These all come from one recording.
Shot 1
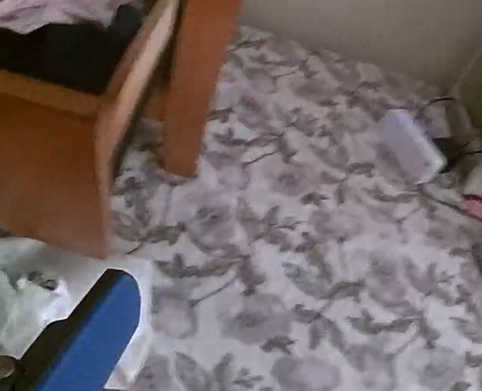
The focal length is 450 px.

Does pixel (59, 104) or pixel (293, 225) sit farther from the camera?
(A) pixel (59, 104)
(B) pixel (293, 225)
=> (B)
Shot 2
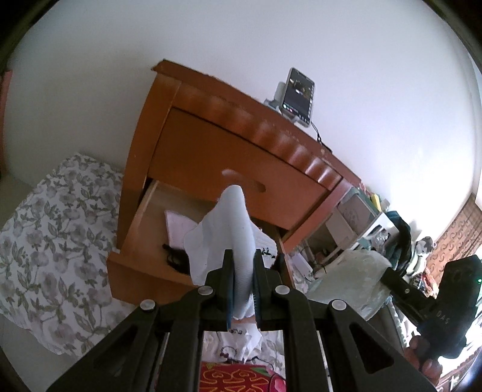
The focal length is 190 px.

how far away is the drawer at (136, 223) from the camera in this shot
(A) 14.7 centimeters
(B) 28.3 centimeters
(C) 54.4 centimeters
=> (B)
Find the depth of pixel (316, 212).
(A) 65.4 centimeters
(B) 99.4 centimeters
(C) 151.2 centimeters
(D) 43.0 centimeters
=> (D)
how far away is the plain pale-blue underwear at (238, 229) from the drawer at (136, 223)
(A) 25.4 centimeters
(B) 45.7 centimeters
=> (A)
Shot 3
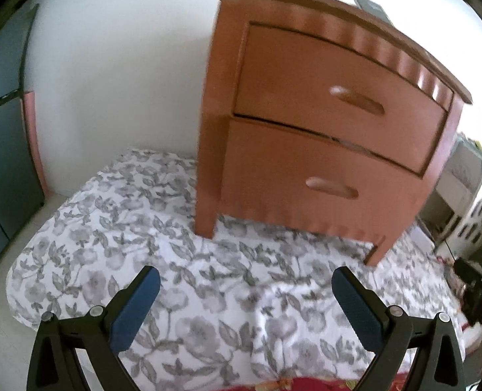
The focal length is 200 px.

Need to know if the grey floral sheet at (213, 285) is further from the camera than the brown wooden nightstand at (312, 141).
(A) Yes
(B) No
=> (A)
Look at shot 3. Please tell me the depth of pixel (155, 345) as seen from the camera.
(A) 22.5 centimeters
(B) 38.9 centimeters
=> (A)
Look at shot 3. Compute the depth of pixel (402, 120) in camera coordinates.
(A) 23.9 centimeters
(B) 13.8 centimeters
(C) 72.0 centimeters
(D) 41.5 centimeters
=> (A)
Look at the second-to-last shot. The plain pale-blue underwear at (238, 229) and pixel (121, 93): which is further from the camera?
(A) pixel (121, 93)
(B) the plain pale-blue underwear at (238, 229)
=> (A)
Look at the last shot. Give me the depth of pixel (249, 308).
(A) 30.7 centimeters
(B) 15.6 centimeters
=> (A)
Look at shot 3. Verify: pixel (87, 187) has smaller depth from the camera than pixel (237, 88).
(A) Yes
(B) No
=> (B)
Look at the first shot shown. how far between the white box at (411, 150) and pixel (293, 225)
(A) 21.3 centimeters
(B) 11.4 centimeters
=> (A)
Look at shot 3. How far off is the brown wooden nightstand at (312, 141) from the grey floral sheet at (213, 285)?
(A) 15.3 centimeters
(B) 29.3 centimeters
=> (B)
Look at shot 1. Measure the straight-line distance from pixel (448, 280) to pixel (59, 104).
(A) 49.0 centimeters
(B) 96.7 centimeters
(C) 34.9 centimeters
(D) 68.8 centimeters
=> (A)
